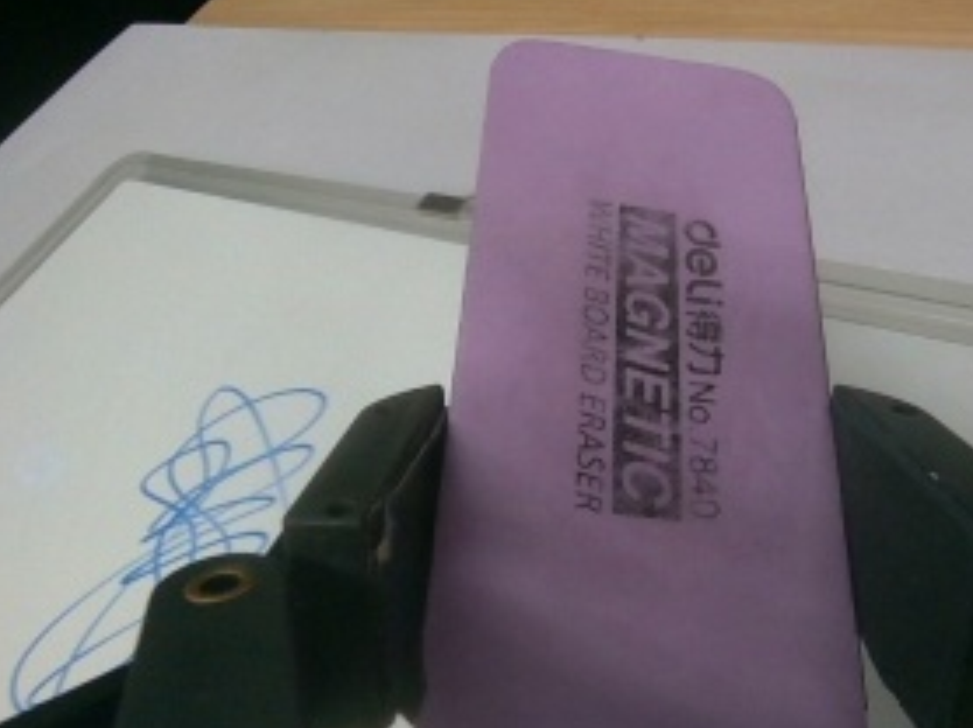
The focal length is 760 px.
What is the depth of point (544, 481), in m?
0.084
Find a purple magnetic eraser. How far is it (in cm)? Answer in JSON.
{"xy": [645, 687], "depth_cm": 7.6}
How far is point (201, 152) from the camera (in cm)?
37.8
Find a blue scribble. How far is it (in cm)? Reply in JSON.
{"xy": [218, 495], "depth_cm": 23.3}
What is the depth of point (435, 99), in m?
0.334
